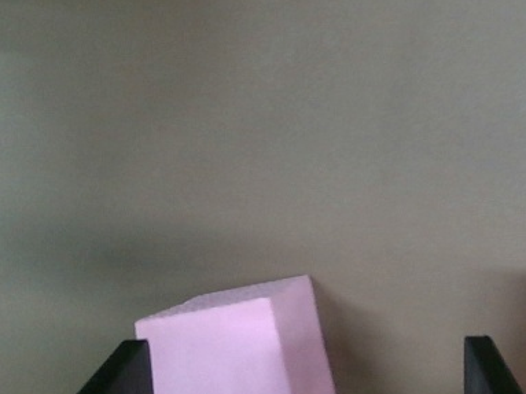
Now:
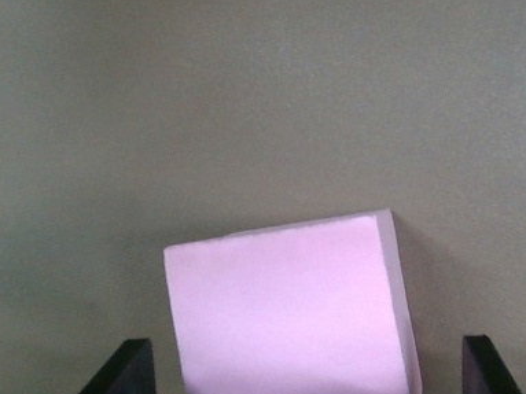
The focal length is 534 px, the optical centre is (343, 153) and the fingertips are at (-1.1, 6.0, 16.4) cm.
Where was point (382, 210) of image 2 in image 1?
[302, 276]
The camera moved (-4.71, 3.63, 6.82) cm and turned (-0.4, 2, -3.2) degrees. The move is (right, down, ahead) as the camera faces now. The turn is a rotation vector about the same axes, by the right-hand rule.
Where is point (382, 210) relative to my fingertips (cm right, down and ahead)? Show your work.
Match in image 1: (302, 276)
Lens distortion: small
Without the rotation = (302, 276) rotated by (0.4, -2, 3.2) degrees = (277, 270)
Shift in x = 277 - 382 = -105 px
Pixels from centre = 277 - 343 = -66 px
Depth = (focal length * move right - pixels from centre * move ahead) / shift = (534 * (-4.71) - (-66) * 6.82) / (-105) = (-2515.14 - (-450.12)) / (-105) = -2065.02 / (-105) = 19.7 cm
Right of the camera = (x - centre x) * depth / focal length = (382 - 343) * 19.7 / 534 = 1.4 cm
Down from the camera = (y - centre y) * depth / focal length = (210 - 153) * 19.7 / 534 = 2.1 cm
Offset = (right, down, depth) - fingertips = (1.4, 2.1, 19.7) - (-1.1, 6.0, 16.4) = (2.5, -3.9, 3.3) cm
Would the fingertips close on that exact spot? no
